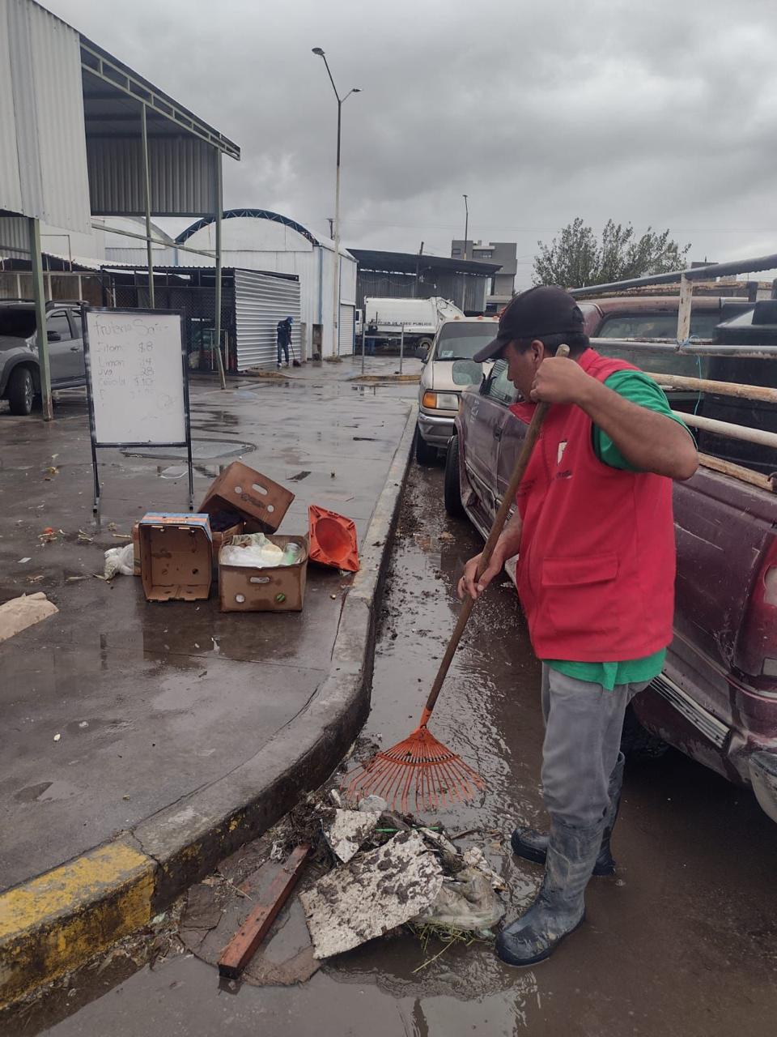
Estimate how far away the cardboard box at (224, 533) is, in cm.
504.3
